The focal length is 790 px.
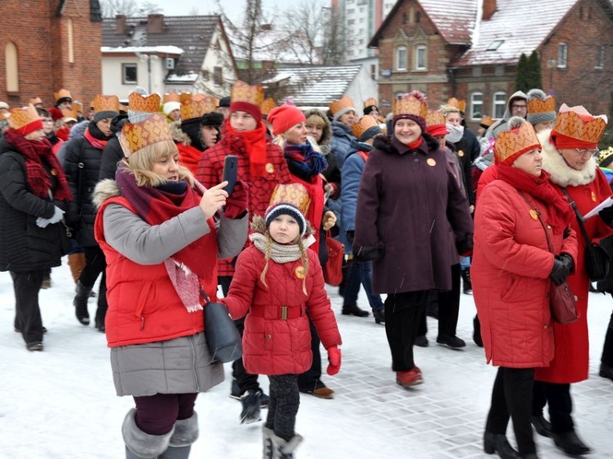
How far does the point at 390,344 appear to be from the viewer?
618 cm

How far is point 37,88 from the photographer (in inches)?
1260

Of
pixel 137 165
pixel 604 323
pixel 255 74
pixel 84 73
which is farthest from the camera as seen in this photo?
pixel 84 73

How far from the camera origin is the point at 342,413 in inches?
219

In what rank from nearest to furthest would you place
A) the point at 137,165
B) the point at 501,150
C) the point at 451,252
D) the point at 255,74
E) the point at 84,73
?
the point at 137,165 < the point at 501,150 < the point at 451,252 < the point at 255,74 < the point at 84,73

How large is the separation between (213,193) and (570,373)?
2.53 meters

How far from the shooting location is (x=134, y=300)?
3.58 meters

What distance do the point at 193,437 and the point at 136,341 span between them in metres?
0.67

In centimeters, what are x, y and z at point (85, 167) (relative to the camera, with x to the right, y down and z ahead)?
(-216, -61, 770)

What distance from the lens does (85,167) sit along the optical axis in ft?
25.3

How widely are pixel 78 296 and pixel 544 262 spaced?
502 cm

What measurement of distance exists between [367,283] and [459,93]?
4698 centimetres

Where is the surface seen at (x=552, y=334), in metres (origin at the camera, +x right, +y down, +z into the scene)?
(1.45, 0.62, 4.64)

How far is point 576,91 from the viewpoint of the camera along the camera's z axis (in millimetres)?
33161

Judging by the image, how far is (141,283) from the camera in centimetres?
359

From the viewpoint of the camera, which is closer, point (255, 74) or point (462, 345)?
point (462, 345)

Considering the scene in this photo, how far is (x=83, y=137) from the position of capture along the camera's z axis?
770 cm

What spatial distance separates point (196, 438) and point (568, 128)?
2.84 metres

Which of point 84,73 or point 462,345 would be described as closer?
point 462,345

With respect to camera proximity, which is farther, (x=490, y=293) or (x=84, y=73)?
(x=84, y=73)

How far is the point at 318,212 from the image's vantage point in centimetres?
586

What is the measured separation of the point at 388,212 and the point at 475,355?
1876 mm

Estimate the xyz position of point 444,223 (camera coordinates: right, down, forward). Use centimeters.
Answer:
(108, -5, 618)
